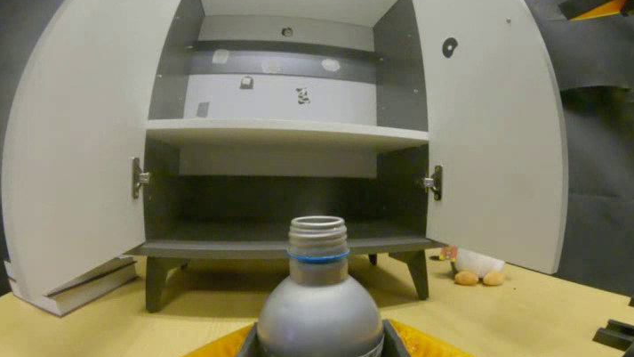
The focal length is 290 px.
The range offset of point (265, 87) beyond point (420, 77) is 16.7 cm.
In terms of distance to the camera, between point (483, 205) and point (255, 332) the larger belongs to point (483, 205).
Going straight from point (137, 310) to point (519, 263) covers 55.7 cm.
